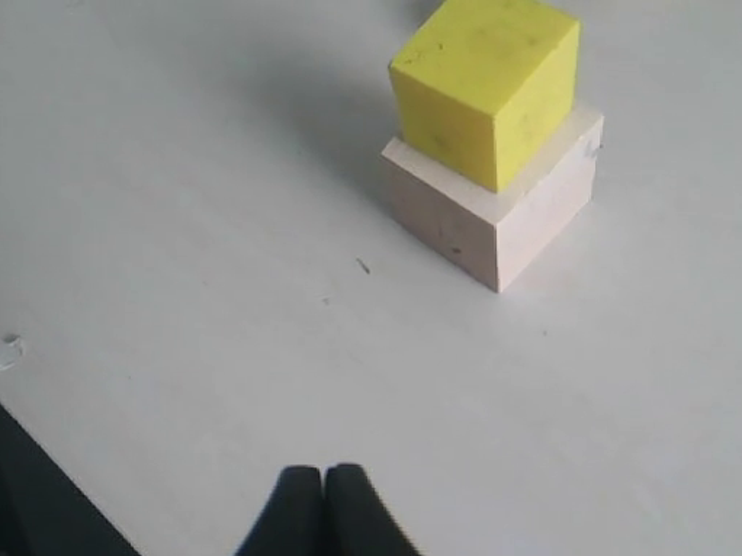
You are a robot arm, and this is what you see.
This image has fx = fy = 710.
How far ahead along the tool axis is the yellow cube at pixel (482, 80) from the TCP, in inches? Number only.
8.8
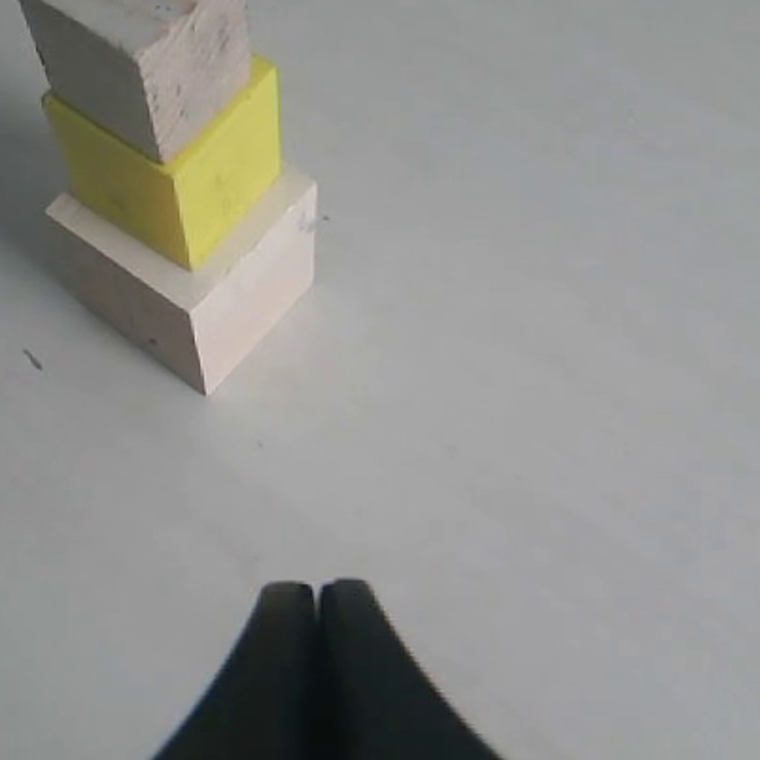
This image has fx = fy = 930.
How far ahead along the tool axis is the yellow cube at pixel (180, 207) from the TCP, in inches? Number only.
9.1
